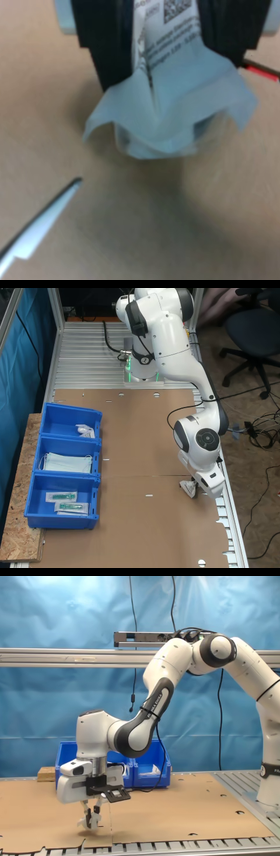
Let me check the distance from the brown tabletop located at (32,129) to the surface at (160,259). (in inches) Digits only.
2.7

distance from camera to the surface at (160,259) in inches? Digits only.
4.5

the surface at (111,228) further from lens than the brown tabletop located at (32,129)
Answer yes or no.
No

Range to the surface at (255,239) in inches? Digits only.
4.5

Find the distance between the surface at (259,231) and the camera. (in inches) Digits only.
4.6

How much is the distance from the surface at (255,239) to the surface at (45,122) in inches? Digits only.
3.4

